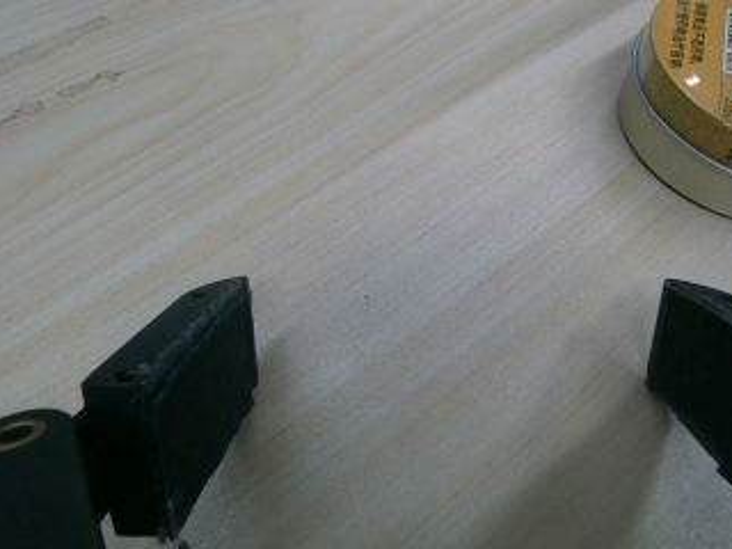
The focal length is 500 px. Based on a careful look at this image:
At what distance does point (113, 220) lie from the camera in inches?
5.05

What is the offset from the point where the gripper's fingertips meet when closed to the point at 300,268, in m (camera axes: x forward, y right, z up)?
(0.006, -0.035, 0.009)

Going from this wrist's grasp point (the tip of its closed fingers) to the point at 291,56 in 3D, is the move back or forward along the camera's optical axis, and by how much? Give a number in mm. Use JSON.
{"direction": "forward", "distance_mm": 41}

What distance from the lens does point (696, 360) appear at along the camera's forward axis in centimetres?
7.5

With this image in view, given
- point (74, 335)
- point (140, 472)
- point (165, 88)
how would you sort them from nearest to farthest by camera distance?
1. point (140, 472)
2. point (74, 335)
3. point (165, 88)

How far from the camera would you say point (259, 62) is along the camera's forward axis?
0.499 ft

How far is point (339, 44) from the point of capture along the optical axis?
154 mm

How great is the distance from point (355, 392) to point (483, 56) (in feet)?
0.355

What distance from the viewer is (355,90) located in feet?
0.474

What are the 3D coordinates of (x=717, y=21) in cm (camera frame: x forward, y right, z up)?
(11.4, 8.6, 6.2)

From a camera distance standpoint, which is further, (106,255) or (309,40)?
(309,40)

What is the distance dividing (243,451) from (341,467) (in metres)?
0.020

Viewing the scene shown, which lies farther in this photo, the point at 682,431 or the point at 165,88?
the point at 165,88

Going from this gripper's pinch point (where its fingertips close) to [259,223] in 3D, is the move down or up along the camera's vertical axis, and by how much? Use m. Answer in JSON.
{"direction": "up", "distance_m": 0.020}

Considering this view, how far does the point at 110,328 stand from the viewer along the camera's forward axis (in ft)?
0.376

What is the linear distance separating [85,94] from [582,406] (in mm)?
157

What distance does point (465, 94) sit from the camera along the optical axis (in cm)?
14.1

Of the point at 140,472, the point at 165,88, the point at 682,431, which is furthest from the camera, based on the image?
the point at 165,88

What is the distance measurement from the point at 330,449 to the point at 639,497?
0.060m

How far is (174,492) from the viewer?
6.6 cm

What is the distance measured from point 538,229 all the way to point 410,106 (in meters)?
0.052

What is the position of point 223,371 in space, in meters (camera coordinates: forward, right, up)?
(0.080, -0.022, -0.015)

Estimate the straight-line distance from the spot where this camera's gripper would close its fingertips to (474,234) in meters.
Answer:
0.020

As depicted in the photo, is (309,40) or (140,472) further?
(309,40)

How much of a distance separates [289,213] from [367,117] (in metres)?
0.037

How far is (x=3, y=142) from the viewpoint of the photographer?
0.469 feet

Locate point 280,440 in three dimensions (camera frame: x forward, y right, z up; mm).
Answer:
(101, -17, -33)
